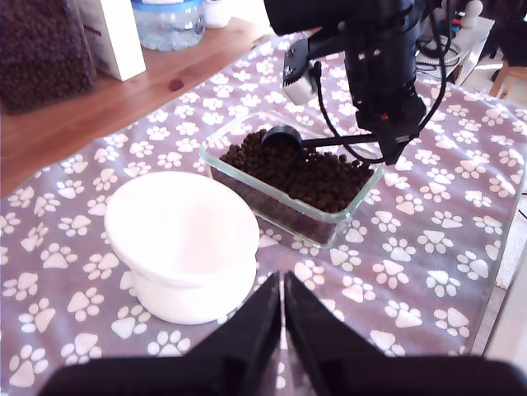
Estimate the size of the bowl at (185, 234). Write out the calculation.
Real span ~ 14.7 cm
Edges: (153, 173), (225, 314)
Apparent span = sqrt((225 - 153)**2 + (314 - 173)**2) = 158 px
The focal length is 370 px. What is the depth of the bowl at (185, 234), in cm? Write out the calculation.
Distance from the camera = focal length * real span / apparent span = 370 * 14.7 / 158 = 34.4 cm
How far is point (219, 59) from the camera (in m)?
0.71
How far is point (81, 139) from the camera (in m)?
0.52
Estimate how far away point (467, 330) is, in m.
0.34
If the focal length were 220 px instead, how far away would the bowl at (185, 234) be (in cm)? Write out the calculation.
Distance from the camera = focal length * real span / apparent span = 220 * 14.7 / 158 = 20.5 cm
